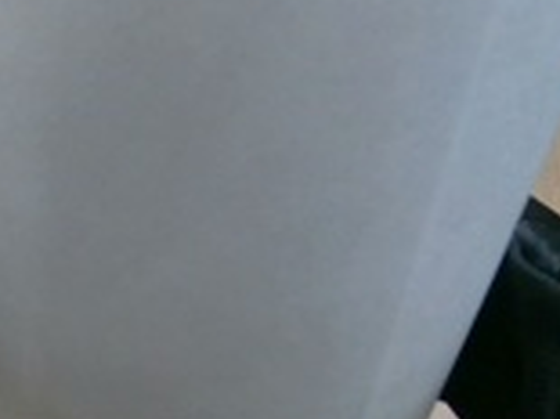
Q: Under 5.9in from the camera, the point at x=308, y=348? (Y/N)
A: Y.
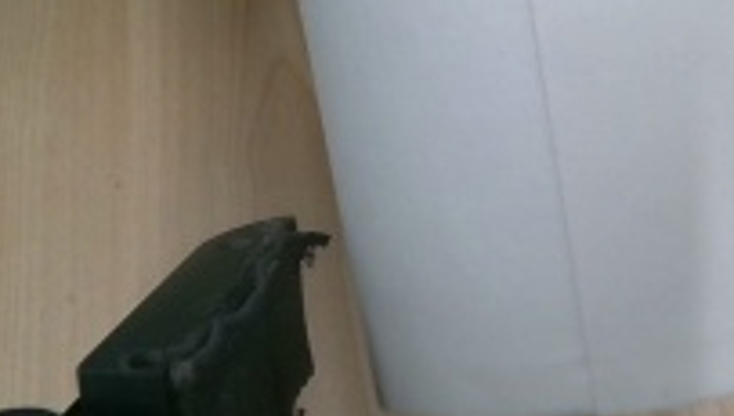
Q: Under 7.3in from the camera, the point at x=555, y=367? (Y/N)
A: Y.
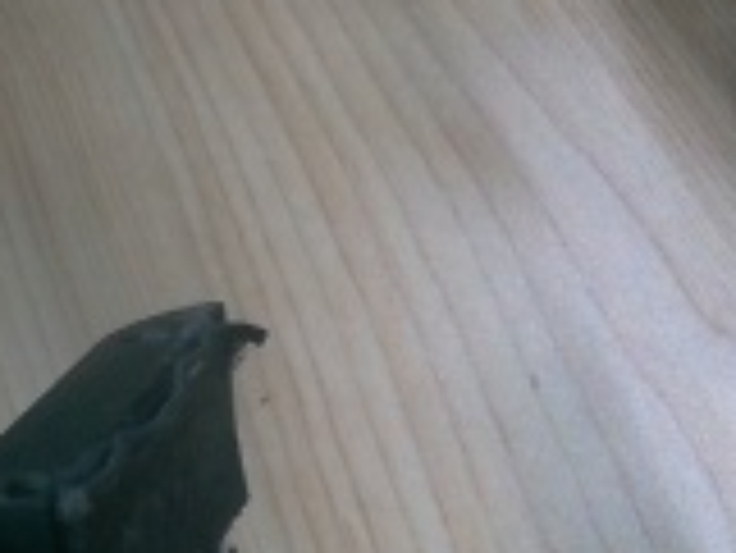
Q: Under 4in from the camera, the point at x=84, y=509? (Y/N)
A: Y.
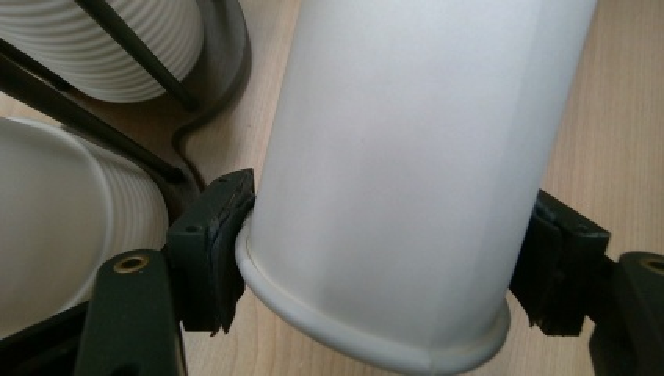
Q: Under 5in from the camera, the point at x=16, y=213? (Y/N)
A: Y.
